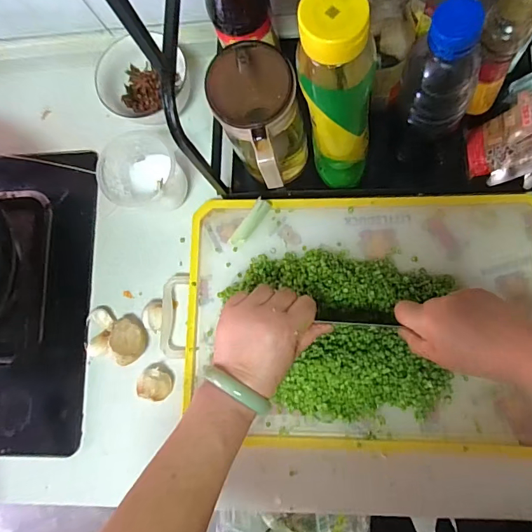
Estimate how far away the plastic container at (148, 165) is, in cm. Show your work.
Opposite edges: (96, 176), (188, 176)
True size ≈ 11.2 cm
Size in the image = 188 - 96 = 92 px
Focal length ≈ 410 px
Distance = focal length × true size / size in the image = 410 × 11.2 / 92 = 49.9 cm
